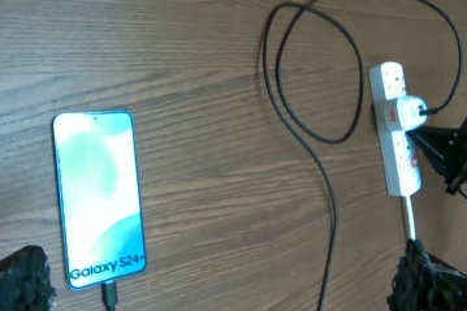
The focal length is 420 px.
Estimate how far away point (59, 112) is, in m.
0.390
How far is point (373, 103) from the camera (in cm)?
65.9
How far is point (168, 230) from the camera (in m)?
0.442
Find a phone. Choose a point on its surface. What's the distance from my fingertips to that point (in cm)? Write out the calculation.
Where the fingertips would meet: at (226, 270), depth ≈ 9.5 cm
Phone: at (94, 138), depth ≈ 39.8 cm
Ahead = object depth - fingertip depth = 39.8 - 9.5 = 30.3 cm
Right of the fingertips ≈ -12.7 cm
Down from the fingertips ≈ -1.7 cm
Total distance = √(ahead² + right² + down²) = √(30.3² + (-12.7)² + (-1.7)²) = 32.9 cm
